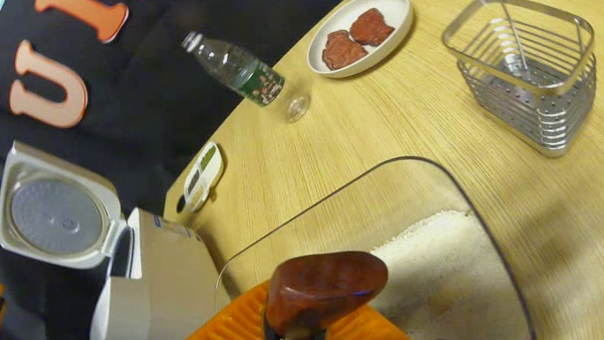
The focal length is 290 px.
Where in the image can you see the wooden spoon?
(325, 291)

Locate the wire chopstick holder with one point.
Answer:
[524, 66]

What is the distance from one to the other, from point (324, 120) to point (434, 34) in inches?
7.92

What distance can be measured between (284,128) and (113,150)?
626 millimetres

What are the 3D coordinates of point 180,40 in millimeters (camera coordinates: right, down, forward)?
(-285, -345, 559)

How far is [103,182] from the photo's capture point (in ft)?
1.251

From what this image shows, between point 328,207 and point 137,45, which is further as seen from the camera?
point 137,45

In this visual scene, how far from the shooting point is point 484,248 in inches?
6.77

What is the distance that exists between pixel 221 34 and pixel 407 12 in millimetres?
443

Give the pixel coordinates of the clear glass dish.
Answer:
[502, 291]

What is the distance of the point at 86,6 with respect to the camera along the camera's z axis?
0.407 m

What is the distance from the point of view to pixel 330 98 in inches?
15.64

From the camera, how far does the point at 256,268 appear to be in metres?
0.352

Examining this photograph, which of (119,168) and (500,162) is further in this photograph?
(119,168)

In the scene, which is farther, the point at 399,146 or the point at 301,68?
the point at 301,68

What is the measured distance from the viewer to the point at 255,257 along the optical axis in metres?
0.364

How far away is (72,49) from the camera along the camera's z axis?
1.563 feet

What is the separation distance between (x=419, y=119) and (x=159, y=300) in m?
0.337

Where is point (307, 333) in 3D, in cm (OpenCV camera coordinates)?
(0.3, 6.8, 8.8)

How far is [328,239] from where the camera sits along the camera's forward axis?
28.8 cm
